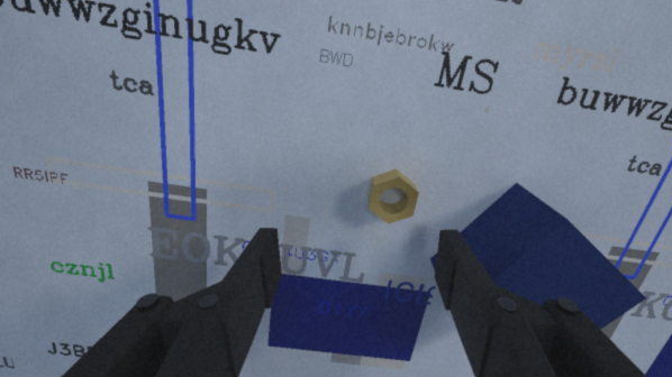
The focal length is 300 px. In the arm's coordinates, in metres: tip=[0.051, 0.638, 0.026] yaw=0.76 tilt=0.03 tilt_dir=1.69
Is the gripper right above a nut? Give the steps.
Nut: pixel (398, 207)
Spot straight below the gripper: (357, 220)
Error right in the picture ≈ 0.017 m
Error up in the picture ≈ 0.010 m
Picture right, in the arm's axes = (cos(yaw), sin(yaw)) = (cos(0.76), sin(0.76)) = (0.725, 0.689)
Picture up, in the arm's axes = (-sin(yaw), cos(yaw)) = (-0.689, 0.725)
Move = error right × picture right + error up × picture up = 0.017 × (0.725, 0.689) + 0.010 × (-0.689, 0.725) = (0.005, 0.019) m
New position = tip + move = (0.051, 0.638) + (0.005, 0.019) = (0.056, 0.657) m
Distance to move = √(0.005² + 0.019²) = 0.01965 m
Lined up (within 0.02 m)? 0.01965 < 0.02, so yes
